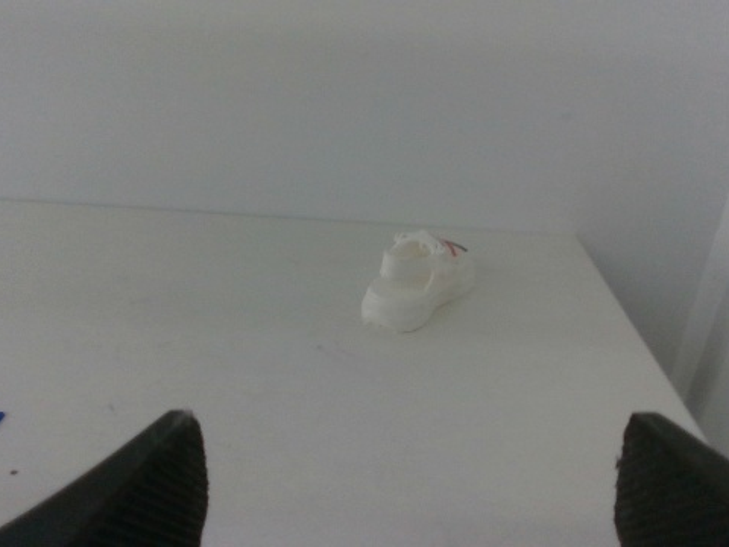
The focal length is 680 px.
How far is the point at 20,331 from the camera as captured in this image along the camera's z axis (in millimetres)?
445

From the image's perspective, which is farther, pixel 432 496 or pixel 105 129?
pixel 105 129

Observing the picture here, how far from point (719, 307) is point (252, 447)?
482 mm

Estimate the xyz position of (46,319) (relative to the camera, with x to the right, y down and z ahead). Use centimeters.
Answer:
(-21.1, 3.1, 45.9)

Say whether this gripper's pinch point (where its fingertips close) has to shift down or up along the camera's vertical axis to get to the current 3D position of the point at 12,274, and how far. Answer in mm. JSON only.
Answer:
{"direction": "up", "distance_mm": 32}

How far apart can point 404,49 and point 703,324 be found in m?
0.39

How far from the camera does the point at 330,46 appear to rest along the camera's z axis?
0.58m

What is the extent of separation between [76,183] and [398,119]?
298mm

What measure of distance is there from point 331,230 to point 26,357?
28.4 cm

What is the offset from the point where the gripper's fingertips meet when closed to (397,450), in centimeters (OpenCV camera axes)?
(0.9, 6.1, 24.4)

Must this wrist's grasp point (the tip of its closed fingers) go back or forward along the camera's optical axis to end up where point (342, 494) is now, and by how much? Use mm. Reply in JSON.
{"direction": "forward", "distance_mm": 214}

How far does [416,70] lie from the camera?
0.59 metres

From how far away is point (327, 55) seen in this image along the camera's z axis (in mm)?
581

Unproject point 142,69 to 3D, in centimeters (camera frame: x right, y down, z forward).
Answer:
(-18.8, -17.2, 58.4)

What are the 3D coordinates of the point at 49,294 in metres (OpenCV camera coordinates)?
(-0.223, 0.015, 0.491)

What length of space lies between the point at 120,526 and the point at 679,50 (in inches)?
24.65

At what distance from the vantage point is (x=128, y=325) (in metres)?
0.46

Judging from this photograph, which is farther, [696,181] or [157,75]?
[696,181]

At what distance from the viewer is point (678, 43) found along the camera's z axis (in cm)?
58.4

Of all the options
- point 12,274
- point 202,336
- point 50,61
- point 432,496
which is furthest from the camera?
point 50,61

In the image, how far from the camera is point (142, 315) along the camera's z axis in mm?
472

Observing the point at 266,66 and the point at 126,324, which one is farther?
the point at 266,66

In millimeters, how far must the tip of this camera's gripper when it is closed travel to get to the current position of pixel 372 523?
215

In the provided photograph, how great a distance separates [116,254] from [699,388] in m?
0.55

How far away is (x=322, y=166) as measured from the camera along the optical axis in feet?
2.05

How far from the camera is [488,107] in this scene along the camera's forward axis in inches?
23.76

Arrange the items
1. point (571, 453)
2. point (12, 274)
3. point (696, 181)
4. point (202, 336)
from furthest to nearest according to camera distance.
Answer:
point (696, 181) → point (12, 274) → point (202, 336) → point (571, 453)
